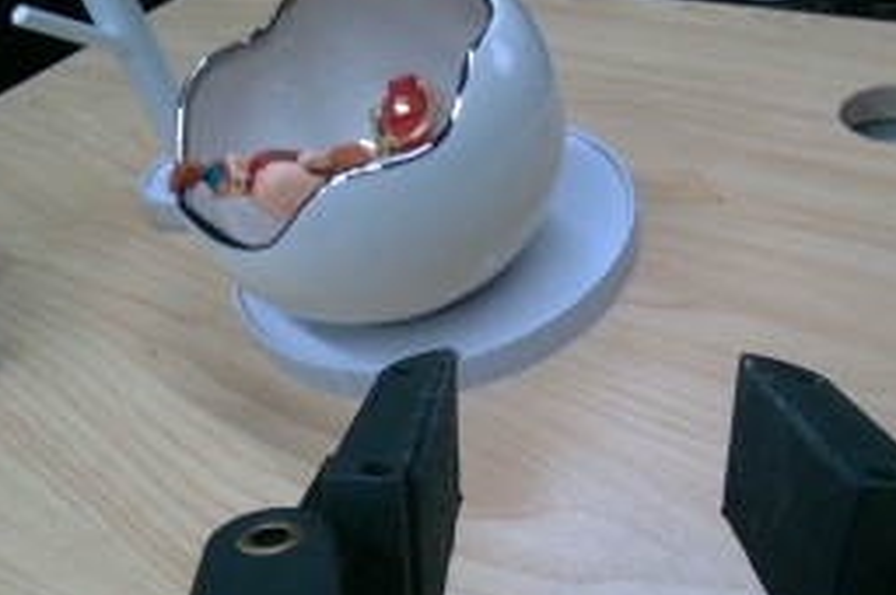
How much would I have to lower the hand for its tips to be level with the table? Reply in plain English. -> The tips are 108 mm up.
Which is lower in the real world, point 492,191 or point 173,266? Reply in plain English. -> It's point 173,266.
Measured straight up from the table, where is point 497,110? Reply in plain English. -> Its height is 90 mm.
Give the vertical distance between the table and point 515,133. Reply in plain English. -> Its height is 82 mm.
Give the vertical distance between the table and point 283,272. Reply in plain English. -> Its height is 63 mm.
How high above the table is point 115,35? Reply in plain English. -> Its height is 86 mm.
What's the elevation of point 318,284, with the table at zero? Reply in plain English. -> It's 57 mm up.
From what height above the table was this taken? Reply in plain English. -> The camera is at 197 mm.
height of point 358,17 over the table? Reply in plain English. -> It's 85 mm up.
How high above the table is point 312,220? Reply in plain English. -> Its height is 81 mm.
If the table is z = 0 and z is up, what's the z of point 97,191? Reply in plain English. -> Its height is 0 mm.
